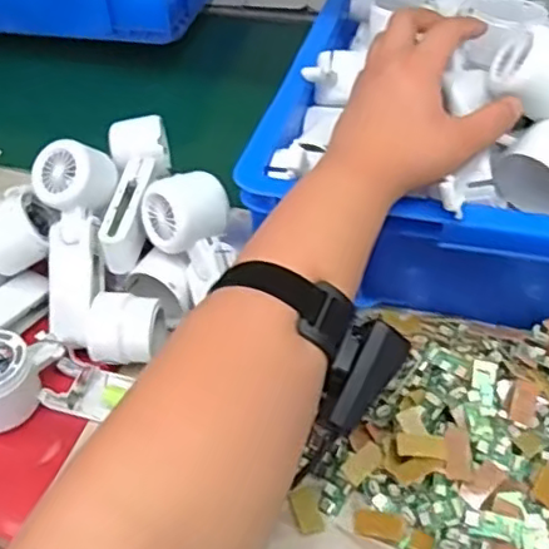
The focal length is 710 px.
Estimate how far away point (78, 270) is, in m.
0.563
